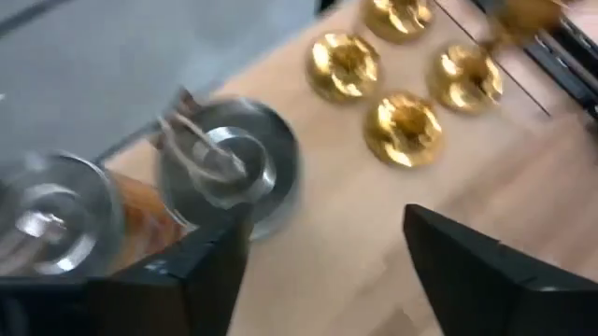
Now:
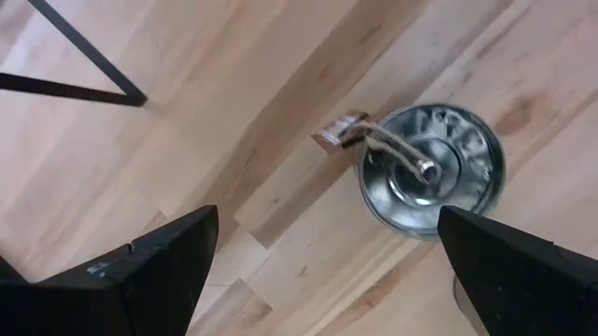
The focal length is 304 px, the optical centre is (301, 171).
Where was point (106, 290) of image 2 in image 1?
on the gripper
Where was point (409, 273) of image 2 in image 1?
out of view
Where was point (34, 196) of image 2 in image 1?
out of view
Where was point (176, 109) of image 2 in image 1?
out of view
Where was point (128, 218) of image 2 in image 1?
out of view
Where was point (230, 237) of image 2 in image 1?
out of view
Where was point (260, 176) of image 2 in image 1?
out of view
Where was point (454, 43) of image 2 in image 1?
out of view
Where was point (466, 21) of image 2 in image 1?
out of view
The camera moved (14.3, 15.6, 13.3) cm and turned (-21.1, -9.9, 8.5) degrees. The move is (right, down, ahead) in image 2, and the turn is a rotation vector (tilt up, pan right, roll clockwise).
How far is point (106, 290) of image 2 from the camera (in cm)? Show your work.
In image 1: it moves with the camera, so can't triangulate
Estimated depth: about 5.5 cm
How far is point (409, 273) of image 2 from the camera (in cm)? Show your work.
In image 1: out of view, so can't triangulate
Estimated depth: about 27.0 cm
